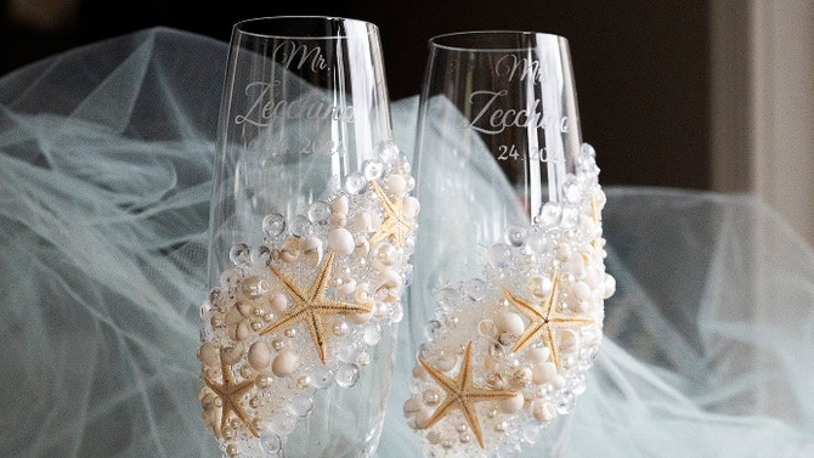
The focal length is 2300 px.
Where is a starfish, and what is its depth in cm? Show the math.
Pixel: (314, 306)
Edges: (263, 334), (334, 255)
Size in pixels = √((334 − 263)² + (334 − 255)²) = 106 px
Physical size ≈ 3.0 cm
Distance = focal length × physical size / size in pixels = 2300 × 3.0 / 106 = 65.1 cm
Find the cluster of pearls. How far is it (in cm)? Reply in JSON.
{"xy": [514, 334], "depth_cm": 66.8}
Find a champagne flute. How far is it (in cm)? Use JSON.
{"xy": [303, 374], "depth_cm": 64.4}
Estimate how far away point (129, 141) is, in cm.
85.1
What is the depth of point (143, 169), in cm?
83.6
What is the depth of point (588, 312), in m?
0.68
